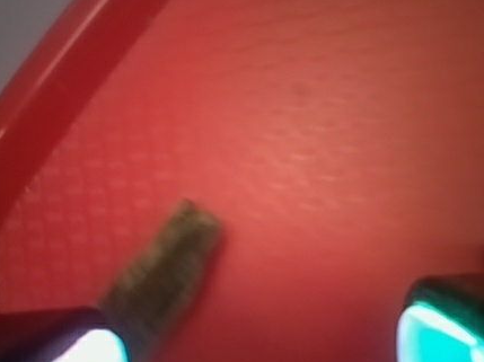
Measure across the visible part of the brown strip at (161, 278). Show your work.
Actual size ≈ 2.4 cm
Opposite edges: (136, 256), (190, 304)
Size in pixels = √((190 − 136)² + (304 − 256)²) = 72 px
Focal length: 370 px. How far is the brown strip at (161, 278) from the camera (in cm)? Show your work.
Depth = focal length × actual size ÷ size in pixels = 370 × 2.4 ÷ 72 = 12.3 cm
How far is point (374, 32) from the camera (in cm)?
12.8
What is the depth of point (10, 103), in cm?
13.2
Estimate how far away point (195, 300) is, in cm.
12.5
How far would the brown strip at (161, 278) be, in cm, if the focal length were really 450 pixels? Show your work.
Depth = focal length × actual size ÷ size in pixels = 450 × 2.4 ÷ 72 = 15.0 cm
